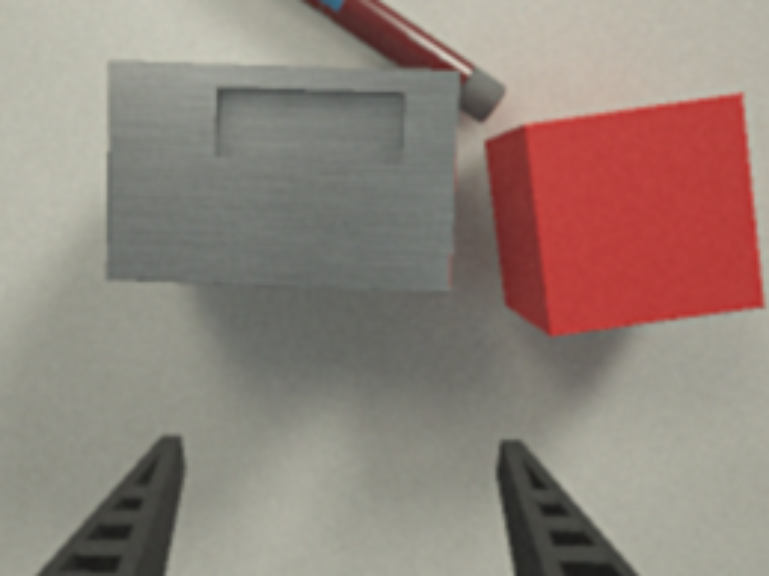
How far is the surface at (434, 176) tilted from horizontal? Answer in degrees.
0 degrees

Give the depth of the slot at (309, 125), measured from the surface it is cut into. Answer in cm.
0.5 centimeters

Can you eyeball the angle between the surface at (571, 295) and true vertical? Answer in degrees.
90 degrees

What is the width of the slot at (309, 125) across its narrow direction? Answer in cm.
1.8 centimeters

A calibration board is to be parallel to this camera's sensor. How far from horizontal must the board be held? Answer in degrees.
8 degrees

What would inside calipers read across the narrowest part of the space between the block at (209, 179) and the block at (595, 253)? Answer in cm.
2.1 centimeters

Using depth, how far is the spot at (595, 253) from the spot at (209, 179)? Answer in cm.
11.1 centimeters

